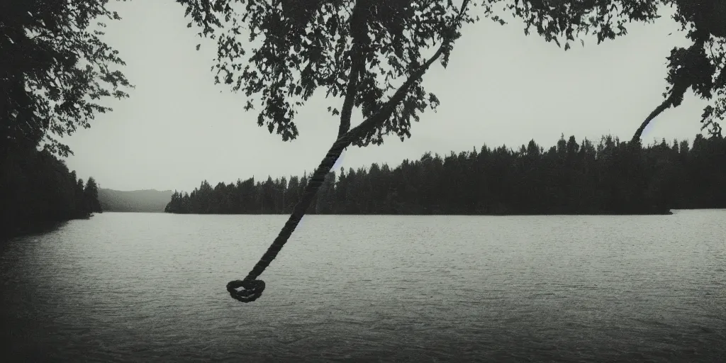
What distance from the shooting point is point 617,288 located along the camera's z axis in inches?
1033

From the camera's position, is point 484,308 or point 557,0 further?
point 484,308

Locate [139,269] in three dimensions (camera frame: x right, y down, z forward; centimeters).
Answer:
(-1587, 626, 3575)

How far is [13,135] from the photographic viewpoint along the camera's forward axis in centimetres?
985

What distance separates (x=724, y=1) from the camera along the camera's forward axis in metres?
6.04

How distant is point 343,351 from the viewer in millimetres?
14648

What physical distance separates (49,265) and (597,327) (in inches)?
1454

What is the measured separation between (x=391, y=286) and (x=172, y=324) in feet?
41.9

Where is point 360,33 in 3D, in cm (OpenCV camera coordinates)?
(-3, -190, 649)

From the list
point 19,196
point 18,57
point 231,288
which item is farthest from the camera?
point 19,196

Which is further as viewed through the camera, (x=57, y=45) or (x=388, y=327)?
(x=388, y=327)

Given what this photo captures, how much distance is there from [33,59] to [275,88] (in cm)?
493

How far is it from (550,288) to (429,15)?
22527 millimetres

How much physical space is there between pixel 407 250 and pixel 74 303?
3468 cm

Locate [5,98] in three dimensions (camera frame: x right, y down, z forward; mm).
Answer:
(-6345, -1478, 8938)

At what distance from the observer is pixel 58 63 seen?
11.2 m

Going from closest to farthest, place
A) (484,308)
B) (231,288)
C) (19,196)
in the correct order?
(231,288) → (484,308) → (19,196)

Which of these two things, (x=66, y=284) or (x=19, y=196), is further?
(x=19, y=196)

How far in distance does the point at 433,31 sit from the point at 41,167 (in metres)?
17.2

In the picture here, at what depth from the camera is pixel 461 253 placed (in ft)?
155

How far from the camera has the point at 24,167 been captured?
16.1m

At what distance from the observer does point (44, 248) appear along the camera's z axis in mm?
51188

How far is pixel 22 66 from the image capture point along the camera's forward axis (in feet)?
29.7
